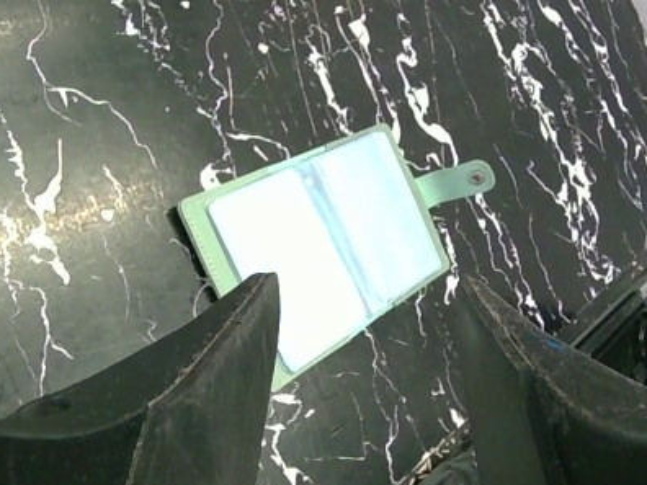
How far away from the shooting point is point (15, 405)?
10.39 inches

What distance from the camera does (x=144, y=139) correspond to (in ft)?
1.04

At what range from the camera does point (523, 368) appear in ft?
0.29

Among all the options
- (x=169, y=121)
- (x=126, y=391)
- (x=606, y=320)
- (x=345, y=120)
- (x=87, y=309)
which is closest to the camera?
(x=126, y=391)

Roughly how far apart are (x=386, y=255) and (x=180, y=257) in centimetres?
12.4

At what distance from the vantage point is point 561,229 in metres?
0.50

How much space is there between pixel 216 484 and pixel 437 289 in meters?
0.33

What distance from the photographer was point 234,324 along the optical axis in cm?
11.1

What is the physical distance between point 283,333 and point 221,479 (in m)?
0.23

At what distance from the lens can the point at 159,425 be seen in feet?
0.23

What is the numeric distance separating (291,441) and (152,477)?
27.2 cm

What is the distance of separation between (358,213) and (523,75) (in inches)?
9.28

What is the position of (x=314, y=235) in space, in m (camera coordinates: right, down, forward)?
(-0.004, -0.004, 0.354)

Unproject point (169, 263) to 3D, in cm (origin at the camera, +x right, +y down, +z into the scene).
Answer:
(-7.3, 1.0, 31.2)

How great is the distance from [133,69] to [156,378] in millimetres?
265

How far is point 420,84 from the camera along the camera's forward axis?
0.44 meters

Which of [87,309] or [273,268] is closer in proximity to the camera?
[87,309]

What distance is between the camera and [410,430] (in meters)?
0.37

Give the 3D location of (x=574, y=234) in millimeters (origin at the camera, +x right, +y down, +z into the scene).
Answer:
(206, -7, 510)

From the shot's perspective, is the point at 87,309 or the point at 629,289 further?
the point at 629,289

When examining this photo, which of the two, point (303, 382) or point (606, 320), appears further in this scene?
point (606, 320)

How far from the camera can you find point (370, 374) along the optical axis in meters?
0.37

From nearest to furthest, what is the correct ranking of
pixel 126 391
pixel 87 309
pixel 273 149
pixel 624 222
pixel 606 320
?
pixel 126 391 → pixel 87 309 → pixel 273 149 → pixel 606 320 → pixel 624 222
